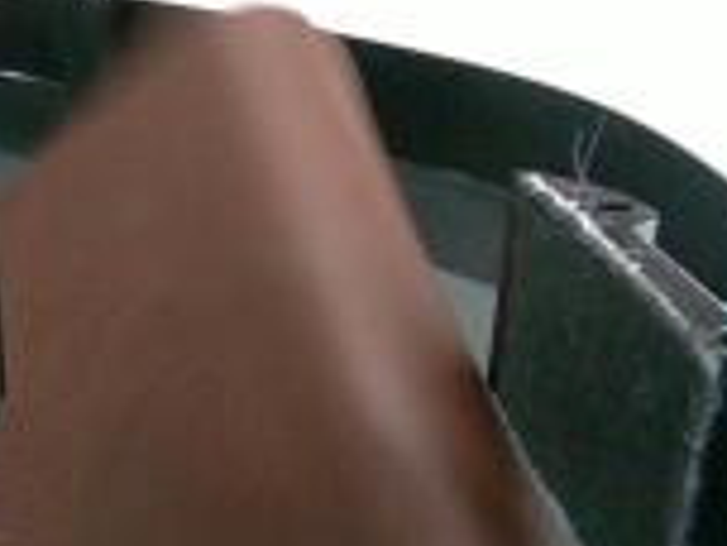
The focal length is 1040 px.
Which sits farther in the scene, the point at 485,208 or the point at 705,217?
the point at 485,208

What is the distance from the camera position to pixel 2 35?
8.12 inches

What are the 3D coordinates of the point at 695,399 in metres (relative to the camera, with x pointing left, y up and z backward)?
(-0.024, -0.009, -0.081)

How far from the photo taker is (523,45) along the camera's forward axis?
23.0 centimetres

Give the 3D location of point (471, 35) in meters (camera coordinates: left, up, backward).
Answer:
(-0.022, 0.050, -0.232)

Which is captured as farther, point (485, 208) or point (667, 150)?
point (485, 208)

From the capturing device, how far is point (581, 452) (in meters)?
0.099

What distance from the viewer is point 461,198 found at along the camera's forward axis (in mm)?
199

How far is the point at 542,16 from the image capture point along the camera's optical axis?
0.771 ft

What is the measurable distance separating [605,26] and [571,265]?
0.147m

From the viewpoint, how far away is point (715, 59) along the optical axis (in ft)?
0.744

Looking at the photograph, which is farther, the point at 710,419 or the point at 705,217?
the point at 705,217

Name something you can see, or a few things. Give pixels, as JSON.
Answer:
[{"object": "brown leather pouch", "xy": [208, 462]}]

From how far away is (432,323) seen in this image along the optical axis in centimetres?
11.3

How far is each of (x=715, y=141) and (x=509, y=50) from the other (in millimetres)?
44

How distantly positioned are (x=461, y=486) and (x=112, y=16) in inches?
4.78

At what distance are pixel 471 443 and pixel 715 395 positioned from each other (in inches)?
1.14

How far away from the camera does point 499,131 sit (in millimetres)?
189
